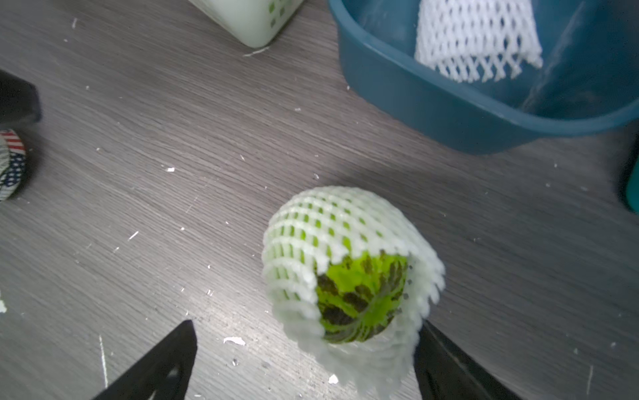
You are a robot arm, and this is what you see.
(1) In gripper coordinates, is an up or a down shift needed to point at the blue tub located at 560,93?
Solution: Up.
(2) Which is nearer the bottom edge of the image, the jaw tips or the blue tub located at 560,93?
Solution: The jaw tips.
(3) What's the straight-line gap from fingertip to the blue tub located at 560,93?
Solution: Approx. 19.9 centimeters.
